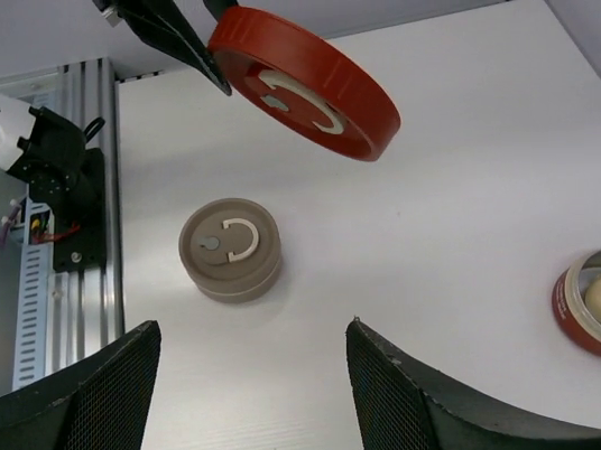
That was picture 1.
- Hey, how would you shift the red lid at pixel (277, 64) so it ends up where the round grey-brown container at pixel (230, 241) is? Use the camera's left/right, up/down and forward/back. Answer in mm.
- 42 mm to the left, 58 mm down, 304 mm forward
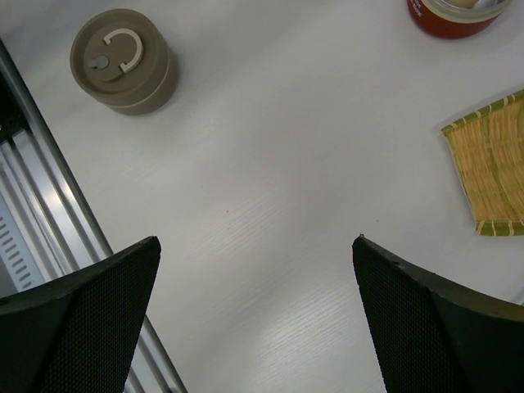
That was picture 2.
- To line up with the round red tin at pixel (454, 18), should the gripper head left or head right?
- Right
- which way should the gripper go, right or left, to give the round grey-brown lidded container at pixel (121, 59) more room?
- Right
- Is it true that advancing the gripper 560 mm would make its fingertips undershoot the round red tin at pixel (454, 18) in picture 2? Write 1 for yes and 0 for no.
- 0
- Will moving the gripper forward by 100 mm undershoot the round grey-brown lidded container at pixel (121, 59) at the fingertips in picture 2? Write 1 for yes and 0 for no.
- 1
